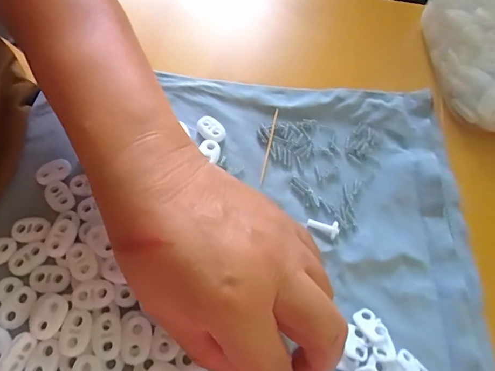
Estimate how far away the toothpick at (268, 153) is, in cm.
27.8
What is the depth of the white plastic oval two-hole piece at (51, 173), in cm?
25.7
